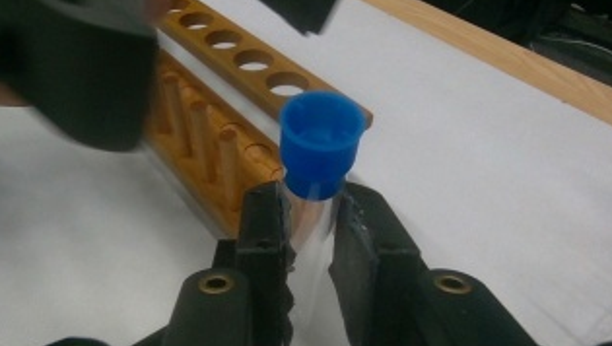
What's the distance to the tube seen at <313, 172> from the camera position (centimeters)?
7.1 cm

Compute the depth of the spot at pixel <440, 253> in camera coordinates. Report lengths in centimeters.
25.9 cm

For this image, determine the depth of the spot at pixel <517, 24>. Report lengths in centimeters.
159.2 cm

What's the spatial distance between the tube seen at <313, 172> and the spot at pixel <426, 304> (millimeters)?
28 mm

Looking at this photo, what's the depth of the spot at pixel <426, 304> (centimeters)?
6.8 cm

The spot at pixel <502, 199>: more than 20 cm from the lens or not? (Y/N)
Y

